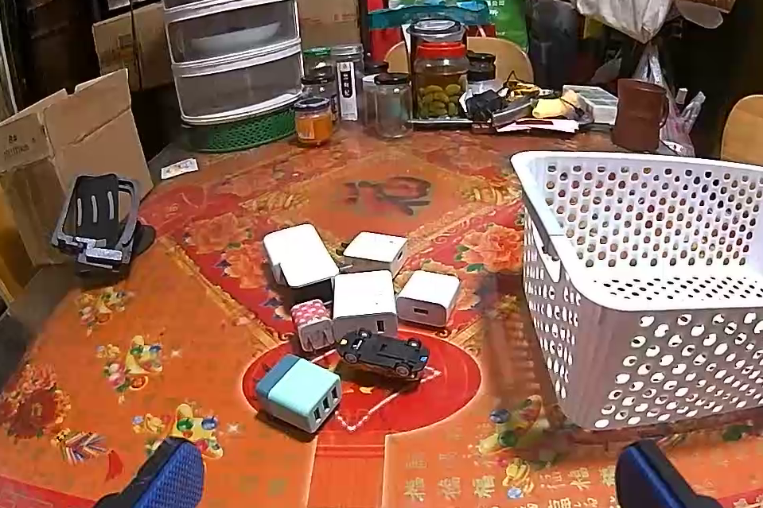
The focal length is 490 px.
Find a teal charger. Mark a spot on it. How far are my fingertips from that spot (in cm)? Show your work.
Where the fingertips would meet: pixel (410, 427), depth ~ 13.1 cm
Teal charger: pixel (298, 393), depth ~ 31.1 cm
Ahead = object depth - fingertip depth = 31.1 - 13.1 = 18.0 cm
Right of the fingertips ~ -7.3 cm
Down from the fingertips ~ 2.6 cm
Straight-line distance = sqrt(ahead**2 + right**2 + down**2) = sqrt(18.0**2 + (-7.3)**2 + 2.6**2) = 19.6 cm
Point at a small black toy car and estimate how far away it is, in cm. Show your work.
Location: (383, 350)
Edge pixels: (336, 346), (427, 365)
Size in pixels = sqrt((427 - 336)**2 + (365 - 346)**2) = 93 px
Actual size ~ 6.9 cm
Distance from the camera = focal length * actual size / size in pixels = 490 * 6.9 / 93 = 36.4 cm
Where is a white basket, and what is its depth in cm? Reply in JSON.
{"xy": [702, 347], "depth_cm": 23.9}
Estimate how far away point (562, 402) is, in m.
0.31
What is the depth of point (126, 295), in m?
0.46
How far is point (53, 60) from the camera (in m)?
0.92
